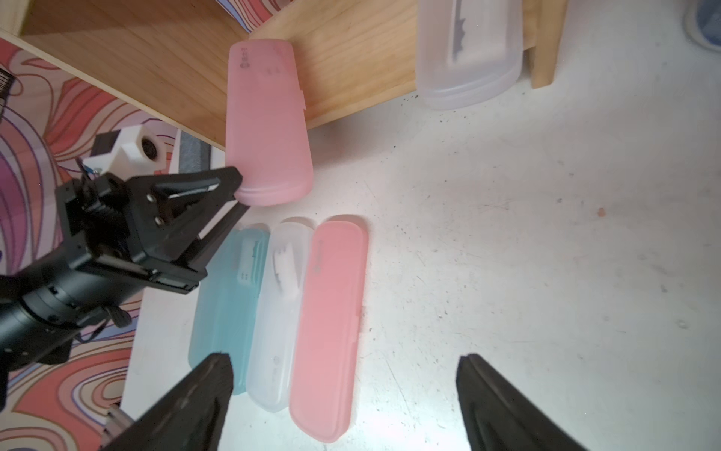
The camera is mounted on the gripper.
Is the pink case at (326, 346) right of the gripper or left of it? Left
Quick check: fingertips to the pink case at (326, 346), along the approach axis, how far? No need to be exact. 0.13 metres
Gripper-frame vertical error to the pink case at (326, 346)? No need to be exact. Down: 0.15 metres
